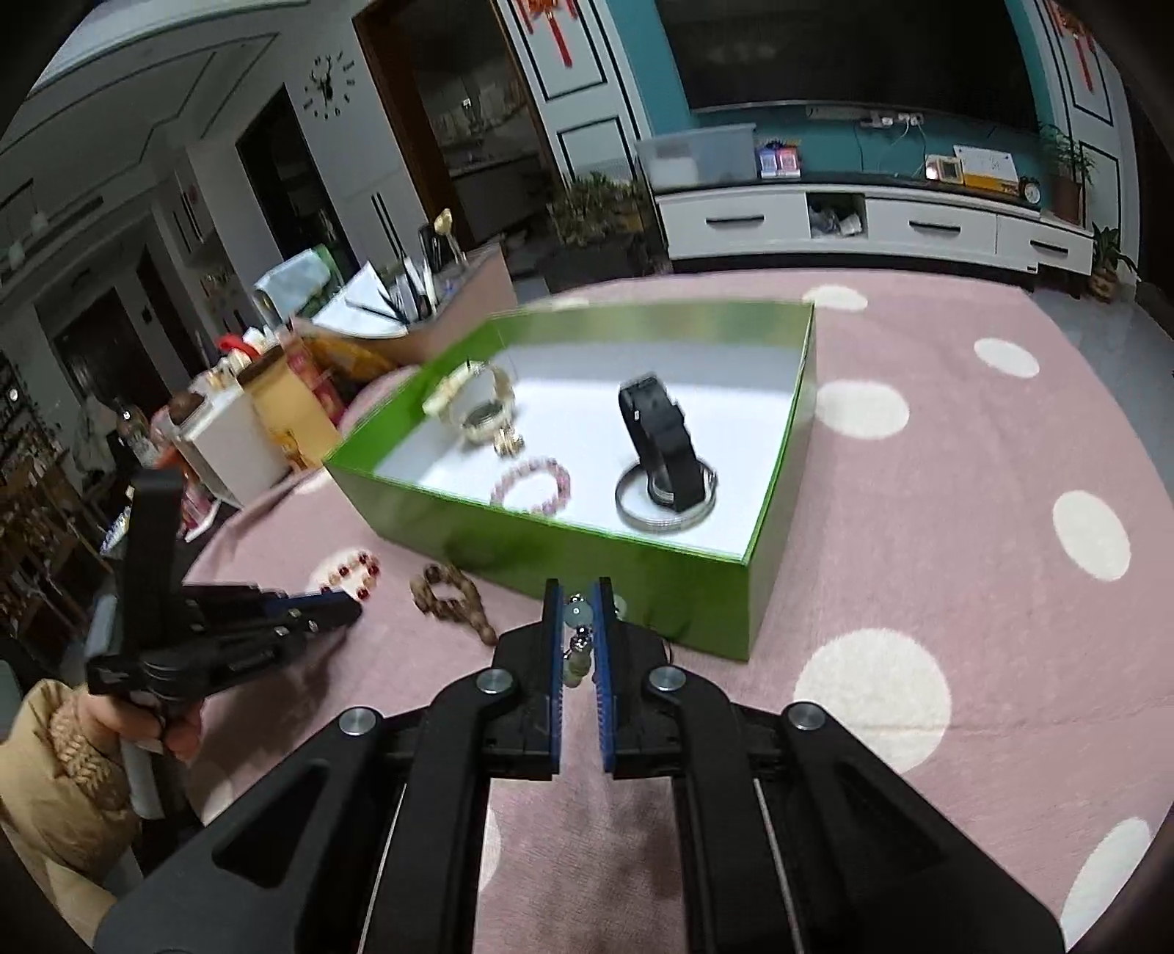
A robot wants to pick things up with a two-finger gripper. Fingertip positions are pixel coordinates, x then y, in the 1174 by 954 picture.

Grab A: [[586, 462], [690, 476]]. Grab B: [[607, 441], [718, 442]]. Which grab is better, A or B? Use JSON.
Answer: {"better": "B", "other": "slips"}

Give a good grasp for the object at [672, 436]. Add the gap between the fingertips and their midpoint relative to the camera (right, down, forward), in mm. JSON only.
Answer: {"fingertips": [[633, 495], [679, 398]], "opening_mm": 82, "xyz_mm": [43, -19, 244]}

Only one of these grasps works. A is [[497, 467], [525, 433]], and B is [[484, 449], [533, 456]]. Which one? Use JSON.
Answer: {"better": "A", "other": "blocked"}

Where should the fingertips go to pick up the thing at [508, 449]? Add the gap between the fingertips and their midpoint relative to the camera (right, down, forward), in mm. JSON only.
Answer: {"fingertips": [[486, 461], [536, 437]], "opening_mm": 42, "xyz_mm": [-52, -21, 337]}

